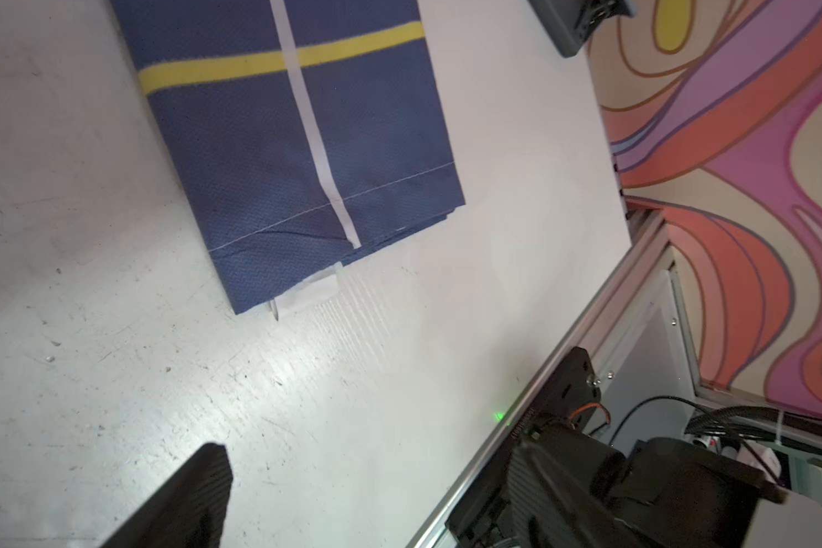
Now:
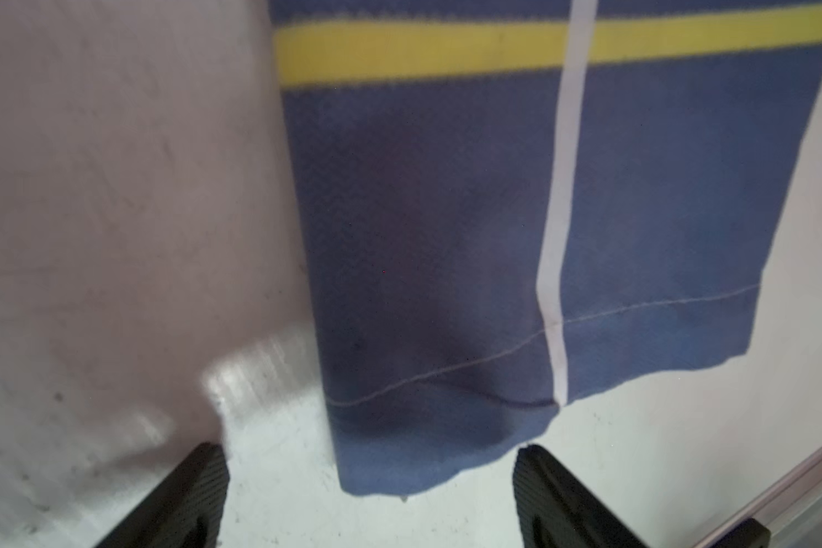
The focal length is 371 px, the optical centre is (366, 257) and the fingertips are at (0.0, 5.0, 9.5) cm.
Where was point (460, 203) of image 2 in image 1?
[251, 143]
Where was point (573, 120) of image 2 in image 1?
[303, 92]
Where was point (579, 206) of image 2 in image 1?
[325, 135]
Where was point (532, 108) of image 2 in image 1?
[277, 89]
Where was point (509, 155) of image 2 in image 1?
[273, 112]
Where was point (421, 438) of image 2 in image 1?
[267, 261]
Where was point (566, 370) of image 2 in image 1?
[352, 225]
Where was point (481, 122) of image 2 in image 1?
[251, 98]
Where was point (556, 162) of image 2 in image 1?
[302, 114]
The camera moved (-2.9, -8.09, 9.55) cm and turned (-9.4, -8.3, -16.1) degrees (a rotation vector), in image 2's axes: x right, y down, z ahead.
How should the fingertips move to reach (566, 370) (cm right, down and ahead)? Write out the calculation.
Same point in image 1: (352, 225)
Lens distortion: small
Corrected for the turn = (352, 225) rotated by (9.4, 8.3, 16.1) degrees = (424, 167)
Disparity in y = 167 - 370 = -203 px
Pixels from centre = 167 - 257 = -90 px
Depth = (focal length * move down - pixels from centre * move ahead) / disparity = (371 * (-8.09) - (-90) * 9.55) / (-203) = (-3001.39 - (-859.5)) / (-203) = -2141.89 / (-203) = 10.6 cm
Right of the camera ≈ 5.7 cm
Down from the camera ≈ 3.0 cm
Offset = (right, down, depth) - fingertips = (5.7, 3.0, 10.6) - (0.0, 5.0, 9.5) = (5.7, -2.0, 1.1) cm
Between the fingers? no
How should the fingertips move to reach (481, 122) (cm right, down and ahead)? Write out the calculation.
Same point in image 1: (251, 98)
Lens distortion: small
Corrected for the turn = (251, 98) rotated by (9.4, 8.3, 16.1) degrees = (359, 5)
Disparity in x = 359 - 481 = -122 px
Pixels from centre = 359 - 366 = -7 px
Depth = (focal length * move right - pixels from centre * move ahead) / disparity = (371 * (-2.9) - (-7) * 9.55) / (-122) = (-1075.9 - (-66.85)) / (-122) = -1009.05 / (-122) = 8.3 cm
Right of the camera ≈ 2.6 cm
Down from the camera ≈ -2.8 cm
Offset = (right, down, depth) - fingertips = (2.6, -2.8, 8.3) - (0.0, 5.0, 9.5) = (2.6, -7.8, -1.2) cm
Between the fingers? no
